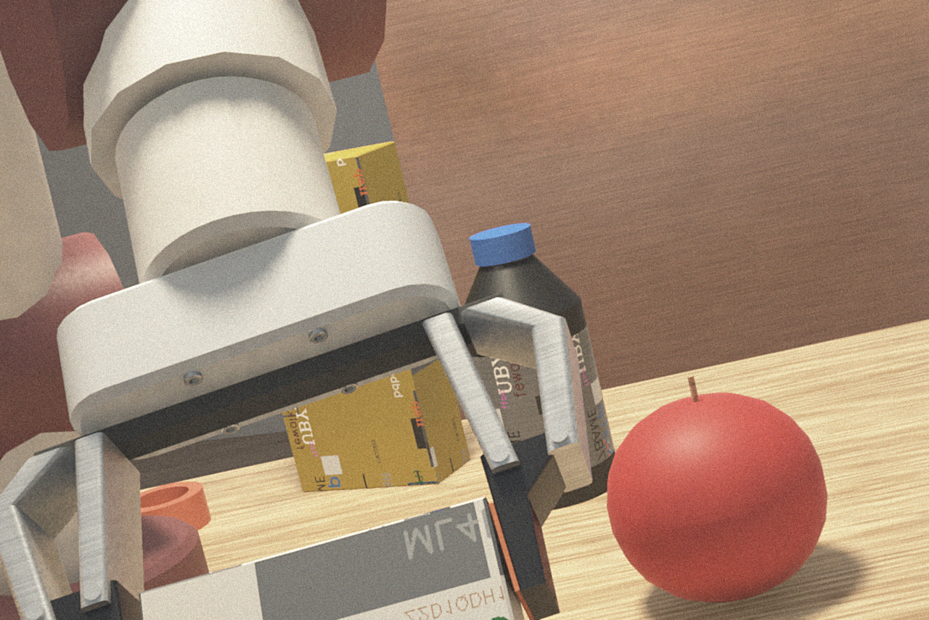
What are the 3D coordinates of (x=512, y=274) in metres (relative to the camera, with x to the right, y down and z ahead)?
(0.022, -0.017, 0.801)

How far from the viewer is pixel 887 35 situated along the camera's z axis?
6.138 ft

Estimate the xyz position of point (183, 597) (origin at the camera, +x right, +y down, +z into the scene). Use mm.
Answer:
(-67, 69, 407)

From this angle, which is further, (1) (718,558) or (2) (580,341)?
(2) (580,341)

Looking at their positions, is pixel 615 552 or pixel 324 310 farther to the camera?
pixel 615 552

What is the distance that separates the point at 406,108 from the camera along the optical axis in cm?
190.2

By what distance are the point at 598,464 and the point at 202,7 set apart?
401 mm

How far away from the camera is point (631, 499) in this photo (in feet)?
2.072

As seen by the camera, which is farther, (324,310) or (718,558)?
(718,558)

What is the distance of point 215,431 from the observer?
461 millimetres

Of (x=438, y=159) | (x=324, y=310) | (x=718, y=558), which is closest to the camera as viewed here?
(x=324, y=310)

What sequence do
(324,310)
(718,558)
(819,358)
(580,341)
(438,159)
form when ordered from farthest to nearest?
1. (438,159)
2. (819,358)
3. (580,341)
4. (718,558)
5. (324,310)

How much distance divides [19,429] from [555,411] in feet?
1.235

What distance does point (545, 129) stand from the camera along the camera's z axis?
1.903m

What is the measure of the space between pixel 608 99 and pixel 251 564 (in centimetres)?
153.1

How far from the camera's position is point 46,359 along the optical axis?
2.355 feet

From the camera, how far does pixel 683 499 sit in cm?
61.7

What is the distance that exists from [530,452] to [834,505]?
0.352 meters

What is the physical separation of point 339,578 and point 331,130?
0.506 ft

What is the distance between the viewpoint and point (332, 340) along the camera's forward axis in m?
0.438

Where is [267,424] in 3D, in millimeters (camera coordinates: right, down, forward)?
(-519, 301, 4474)

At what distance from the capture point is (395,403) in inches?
35.08

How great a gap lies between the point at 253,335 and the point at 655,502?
0.237m
